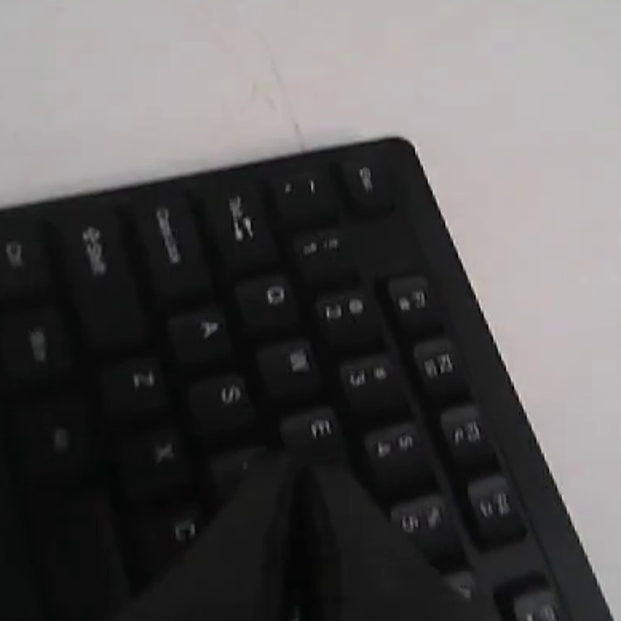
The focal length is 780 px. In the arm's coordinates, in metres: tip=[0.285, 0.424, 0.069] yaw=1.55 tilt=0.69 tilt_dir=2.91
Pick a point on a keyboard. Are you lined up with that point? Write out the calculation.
Keyboard: pixel (123, 344)
Where the gripper would land if lowered vertically: (227, 563)
Error right in the image ≈ -0.030 m
Error up in the image ≈ 0.048 m
Image right, in the arm's axes = (cos(yaw), sin(yaw)) = (cos(1.55), sin(1.55)) = (0.021, 1.000)
Image up, in the arm's axes = (-sin(yaw), cos(yaw)) = (-1.000, 0.021)
Move = error right × image right + error up × image up = -0.030 × (0.021, 1.000) + 0.048 × (-1.000, 0.021) = (-0.049, -0.029) m
Goal = tip + move = (0.285, 0.424) + (-0.049, -0.029) = (0.236, 0.395) m
Length of the move = √((-0.049)² + (-0.029)²) = 0.057 m
Lined up (within 0.02 m)? 0.057 ≥ 0.02, so no
